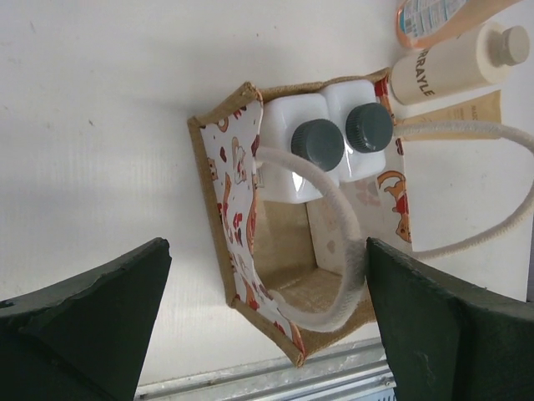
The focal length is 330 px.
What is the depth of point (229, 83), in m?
0.37
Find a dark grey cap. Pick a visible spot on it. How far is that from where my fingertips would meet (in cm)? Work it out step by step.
Where the fingertips would meet: pixel (267, 243), depth ≈ 14.9 cm
Dark grey cap: pixel (318, 141), depth ≈ 21.2 cm
Ahead = object depth - fingertip depth = 21.2 - 14.9 = 6.3 cm
Right of the fingertips ≈ 3.3 cm
Down from the fingertips ≈ -5.8 cm
Total distance = sqrt(ahead^2 + right^2 + down^2) = sqrt(6.3^2 + 3.3^2 + (-5.8)^2) = 9.2 cm
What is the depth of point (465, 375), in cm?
7.2
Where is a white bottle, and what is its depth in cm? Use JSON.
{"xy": [473, 60], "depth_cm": 36.4}
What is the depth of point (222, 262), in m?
0.37
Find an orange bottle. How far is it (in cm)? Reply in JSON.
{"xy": [425, 22], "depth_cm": 42.8}
